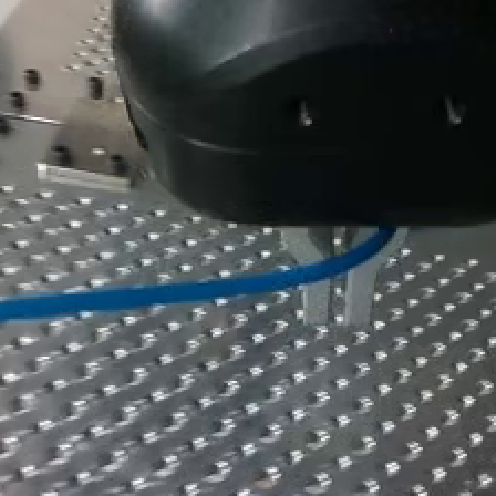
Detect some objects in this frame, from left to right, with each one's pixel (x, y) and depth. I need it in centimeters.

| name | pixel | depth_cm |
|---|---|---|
| black bolt | [60, 153] | 37.6 |
| black bolt | [96, 85] | 43.4 |
| metal bracket | [96, 147] | 39.1 |

